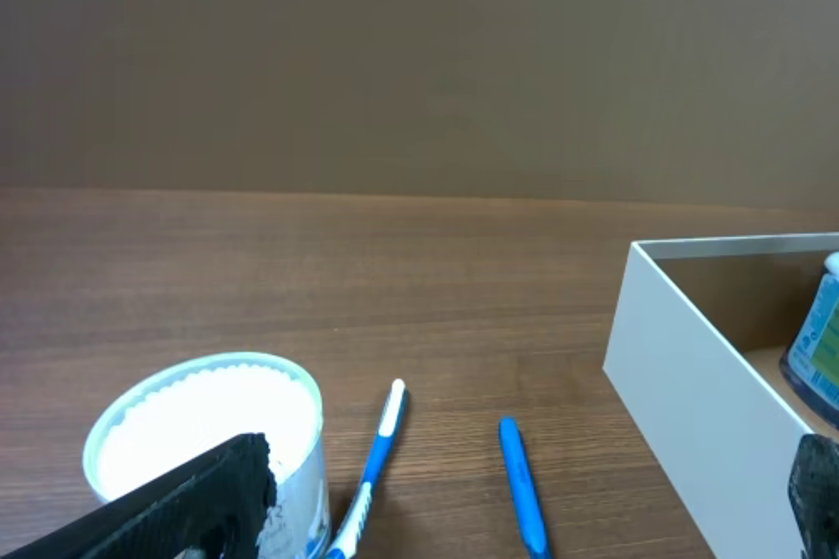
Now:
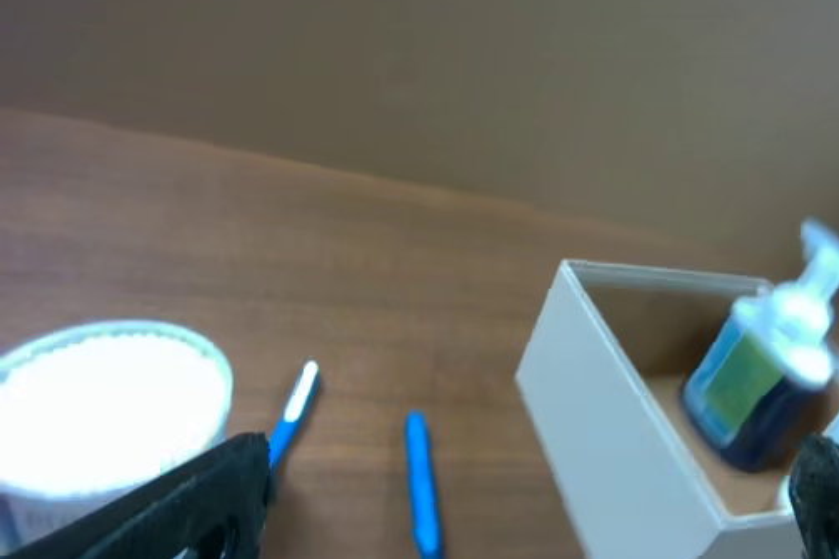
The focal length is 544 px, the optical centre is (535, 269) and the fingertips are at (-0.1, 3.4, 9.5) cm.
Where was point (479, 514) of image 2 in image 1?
[584, 512]
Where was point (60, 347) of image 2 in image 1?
[167, 386]
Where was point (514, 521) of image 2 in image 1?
[623, 516]
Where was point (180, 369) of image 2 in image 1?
[272, 393]
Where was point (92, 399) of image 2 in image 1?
[198, 429]
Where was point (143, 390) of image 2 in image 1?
[241, 416]
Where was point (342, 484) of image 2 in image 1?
[442, 493]
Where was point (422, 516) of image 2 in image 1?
[526, 518]
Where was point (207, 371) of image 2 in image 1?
[297, 392]
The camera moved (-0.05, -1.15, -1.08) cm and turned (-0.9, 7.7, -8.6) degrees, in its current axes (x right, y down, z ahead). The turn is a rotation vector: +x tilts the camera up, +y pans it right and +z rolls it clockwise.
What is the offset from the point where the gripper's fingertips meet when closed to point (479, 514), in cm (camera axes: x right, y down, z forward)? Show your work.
In image 1: (584, 512)
Lens distortion: small
Corrected for the turn = (584, 512) rotated by (0.9, -7.7, 8.6) degrees = (475, 501)
Disparity in y = 501 - 514 = -13 px
Pixels from centre = 501 - 269 = 232 px
Depth = (focal length · move down - pixels from centre · move ahead) / disparity = (544 · (-1.15) - 232 · (-1.08)) / (-13) = (-625.6 - (-250.56)) / (-13) = -375.04 / (-13) = 28.8 cm
Right of the camera = (x - centre x) · depth / focal length = (479 - 535) · 28.8 / 544 = -3.0 cm
Down from the camera = (y - centre y) · depth / focal length = (514 - 269) · 28.8 / 544 = 13.0 cm
Offset = (right, down, depth) - fingertips = (-3.0, 13.0, 28.8) - (-0.1, 3.4, 9.5) = (-2.9, 9.6, 19.3) cm
Between the fingers? no
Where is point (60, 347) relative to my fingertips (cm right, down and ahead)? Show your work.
In image 1: (167, 386)
Lens distortion: small
Corrected for the turn = (167, 386) rotated by (0.9, -7.7, 8.6) degrees = (35, 321)
Disparity in y = 321 - 347 = -26 px
Pixels from centre = 321 - 269 = 52 px
Depth = (focal length · move down - pixels from centre · move ahead) / disparity = (544 · (-1.15) - 52 · (-1.08)) / (-26) = (-625.6 - (-56.16)) / (-26) = -569.44 / (-26) = 21.9 cm
Right of the camera ≈ -19.4 cm
Down from the camera ≈ 3.2 cm
Offset = (right, down, depth) - fingertips = (-19.4, 3.2, 21.9) - (-0.1, 3.4, 9.5) = (-19.3, -0.2, 12.4) cm
Between the fingers? no
